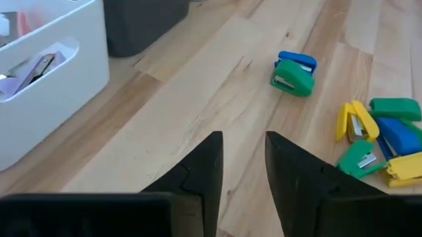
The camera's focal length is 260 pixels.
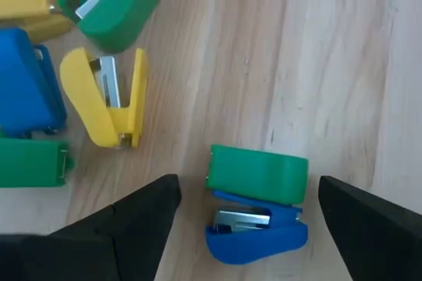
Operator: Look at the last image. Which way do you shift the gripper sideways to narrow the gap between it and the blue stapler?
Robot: Left
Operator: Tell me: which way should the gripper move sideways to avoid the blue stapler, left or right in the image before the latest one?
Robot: Left
